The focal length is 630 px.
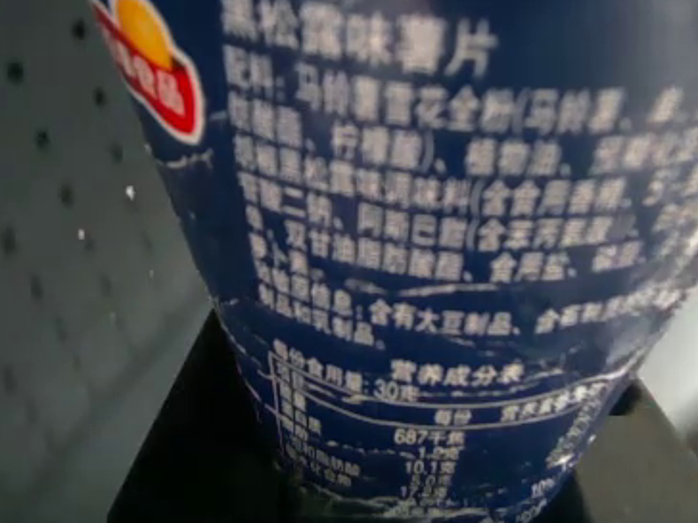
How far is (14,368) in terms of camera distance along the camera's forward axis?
0.724 ft

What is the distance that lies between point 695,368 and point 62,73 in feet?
1.053

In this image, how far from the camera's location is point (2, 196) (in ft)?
0.597

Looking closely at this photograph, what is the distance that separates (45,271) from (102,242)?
0.026m

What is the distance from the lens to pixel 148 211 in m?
0.252

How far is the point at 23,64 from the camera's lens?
0.560 feet

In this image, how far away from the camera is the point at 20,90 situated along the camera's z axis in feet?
0.563

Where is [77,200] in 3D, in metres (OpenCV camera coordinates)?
(-0.092, -0.021, 0.212)

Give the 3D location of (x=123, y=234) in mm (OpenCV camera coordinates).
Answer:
(-88, -11, 245)

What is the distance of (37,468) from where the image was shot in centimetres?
25.8

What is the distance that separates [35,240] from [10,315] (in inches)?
1.08

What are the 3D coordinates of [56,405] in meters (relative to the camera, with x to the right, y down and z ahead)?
(-0.119, 0.059, 0.254)

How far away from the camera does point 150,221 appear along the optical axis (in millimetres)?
257

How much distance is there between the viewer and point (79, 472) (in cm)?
26.1

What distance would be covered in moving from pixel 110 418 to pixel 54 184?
123 millimetres

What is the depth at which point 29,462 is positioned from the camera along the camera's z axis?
9.98 inches
